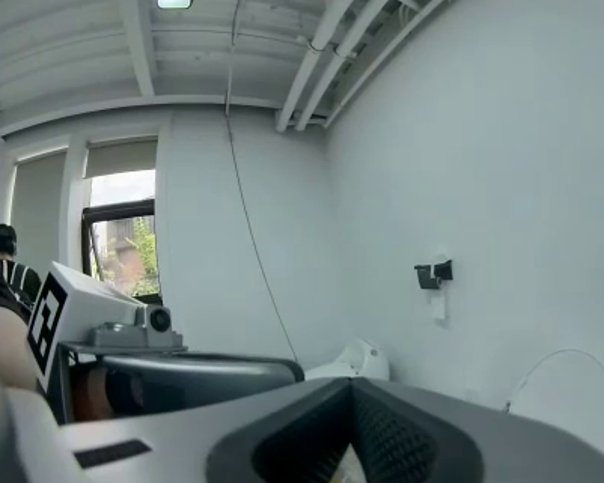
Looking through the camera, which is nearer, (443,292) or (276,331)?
(443,292)

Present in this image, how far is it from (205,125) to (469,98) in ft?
6.617

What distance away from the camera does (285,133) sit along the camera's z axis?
2.134m

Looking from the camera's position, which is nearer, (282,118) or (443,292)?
(443,292)

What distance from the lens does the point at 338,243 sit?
2.050m

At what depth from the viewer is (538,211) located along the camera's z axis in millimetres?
575

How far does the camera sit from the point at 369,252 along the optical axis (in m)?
1.642

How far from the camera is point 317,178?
211.8 cm

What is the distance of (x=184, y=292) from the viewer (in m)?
1.644

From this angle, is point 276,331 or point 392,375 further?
point 276,331

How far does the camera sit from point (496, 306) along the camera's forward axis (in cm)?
74.6

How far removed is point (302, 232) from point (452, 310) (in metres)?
1.339

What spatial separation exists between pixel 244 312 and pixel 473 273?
1577mm

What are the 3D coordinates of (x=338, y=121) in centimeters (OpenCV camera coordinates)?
(29.8, -111.3, 196.6)

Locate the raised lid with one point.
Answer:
[570,400]

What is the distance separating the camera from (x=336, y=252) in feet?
6.624

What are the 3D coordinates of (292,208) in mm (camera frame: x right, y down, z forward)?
(-81, -290, 2001)

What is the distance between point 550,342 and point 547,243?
402mm
